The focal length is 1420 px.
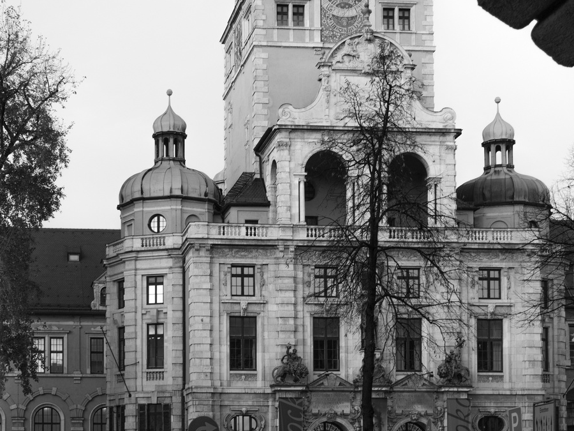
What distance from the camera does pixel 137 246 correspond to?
69.8 meters

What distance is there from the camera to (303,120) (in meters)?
67.7

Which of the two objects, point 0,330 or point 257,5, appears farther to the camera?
point 257,5

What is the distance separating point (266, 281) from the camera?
66.8 metres

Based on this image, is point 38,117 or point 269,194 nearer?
point 38,117

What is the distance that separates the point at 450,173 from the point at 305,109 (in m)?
7.61

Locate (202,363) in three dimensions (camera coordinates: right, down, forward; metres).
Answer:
(-3.92, 6.86, 65.71)

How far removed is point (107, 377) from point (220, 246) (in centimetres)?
1066

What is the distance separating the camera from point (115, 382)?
234ft

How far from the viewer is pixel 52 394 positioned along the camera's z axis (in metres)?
77.1

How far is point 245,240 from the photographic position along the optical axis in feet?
218

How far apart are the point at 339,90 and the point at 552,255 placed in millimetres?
37539

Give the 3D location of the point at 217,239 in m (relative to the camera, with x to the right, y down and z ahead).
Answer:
(-3.26, 1.13, 66.22)

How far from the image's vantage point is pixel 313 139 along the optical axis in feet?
221

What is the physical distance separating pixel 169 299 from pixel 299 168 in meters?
9.05

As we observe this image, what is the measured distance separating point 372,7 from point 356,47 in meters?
6.29

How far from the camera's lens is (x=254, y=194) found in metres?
70.3

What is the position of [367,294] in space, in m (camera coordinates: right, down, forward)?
(1.64, 1.60, 28.70)

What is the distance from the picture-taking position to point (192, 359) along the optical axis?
65961 millimetres

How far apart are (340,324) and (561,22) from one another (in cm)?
5910

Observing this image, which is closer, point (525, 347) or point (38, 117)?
point (38, 117)
